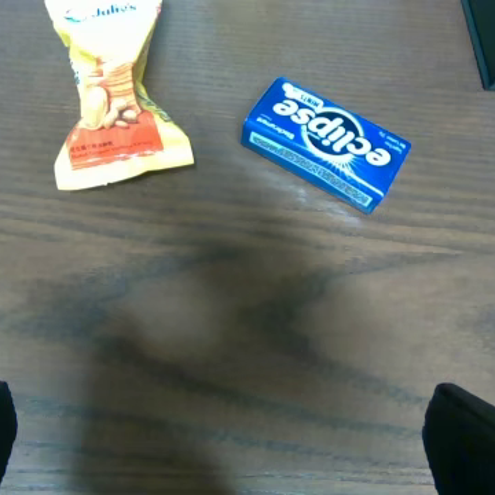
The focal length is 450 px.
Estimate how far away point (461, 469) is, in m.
0.082
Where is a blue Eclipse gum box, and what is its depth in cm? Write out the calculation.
Pixel: (312, 136)
Edge pixels: (256, 104), (394, 181)
Apparent size = sqrt((394 - 256)^2 + (181 - 104)^2) = 158 px
Real size: about 7.6 cm
Depth = focal length * real size / apparent size = 450 * 7.6 / 158 = 21.6 cm
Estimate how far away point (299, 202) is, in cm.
22.7
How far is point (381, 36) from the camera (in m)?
0.275
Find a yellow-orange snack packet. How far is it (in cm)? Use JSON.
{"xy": [125, 142], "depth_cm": 21.0}
